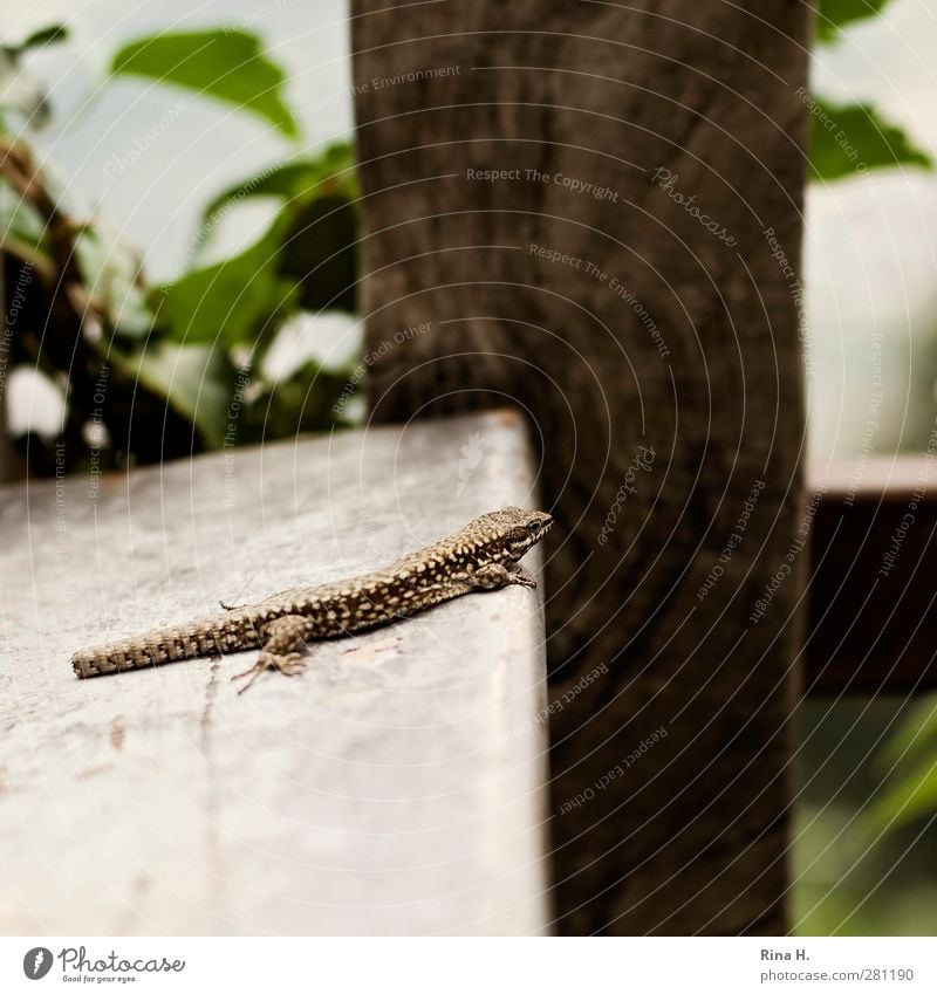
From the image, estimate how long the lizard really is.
The actual length of the lizard is close to 8.1 centimetres.
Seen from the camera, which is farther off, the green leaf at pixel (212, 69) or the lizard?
Of the green leaf at pixel (212, 69) and the lizard, the more remote from the camera is the green leaf.
